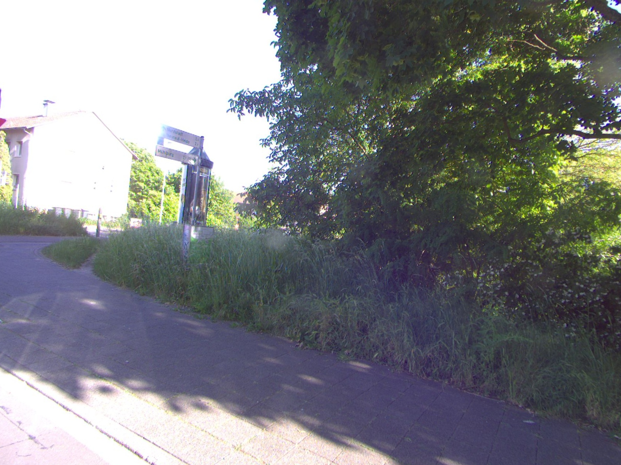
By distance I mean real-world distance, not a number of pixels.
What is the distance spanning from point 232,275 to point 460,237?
410cm

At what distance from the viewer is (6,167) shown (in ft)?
94.5

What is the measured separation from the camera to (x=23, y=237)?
13.0 meters

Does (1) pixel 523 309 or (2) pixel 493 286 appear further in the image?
(2) pixel 493 286

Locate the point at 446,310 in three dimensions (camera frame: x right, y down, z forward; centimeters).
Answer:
(203, 111, 560)

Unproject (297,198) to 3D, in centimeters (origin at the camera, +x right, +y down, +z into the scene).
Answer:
(-40, -97, 1151)

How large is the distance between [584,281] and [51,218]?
53.8 feet

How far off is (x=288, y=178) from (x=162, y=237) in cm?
356

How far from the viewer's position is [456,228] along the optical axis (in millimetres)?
6938

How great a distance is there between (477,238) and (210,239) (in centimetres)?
490

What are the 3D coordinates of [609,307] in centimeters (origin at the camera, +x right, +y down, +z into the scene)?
(504, 121, 627)

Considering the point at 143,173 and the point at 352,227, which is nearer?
the point at 352,227

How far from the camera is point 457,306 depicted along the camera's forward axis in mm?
5999

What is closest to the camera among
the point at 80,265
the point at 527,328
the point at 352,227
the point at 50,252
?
the point at 527,328

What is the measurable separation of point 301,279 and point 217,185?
3819cm

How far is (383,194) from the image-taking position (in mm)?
7050

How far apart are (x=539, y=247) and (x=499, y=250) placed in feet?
5.16

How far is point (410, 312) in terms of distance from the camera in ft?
16.3

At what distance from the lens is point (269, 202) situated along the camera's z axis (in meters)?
10.5

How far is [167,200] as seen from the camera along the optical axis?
40106 mm

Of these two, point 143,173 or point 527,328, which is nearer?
point 527,328

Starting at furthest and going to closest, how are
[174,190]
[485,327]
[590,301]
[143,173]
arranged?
[143,173]
[174,190]
[590,301]
[485,327]

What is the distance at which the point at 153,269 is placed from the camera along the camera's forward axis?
7.10m
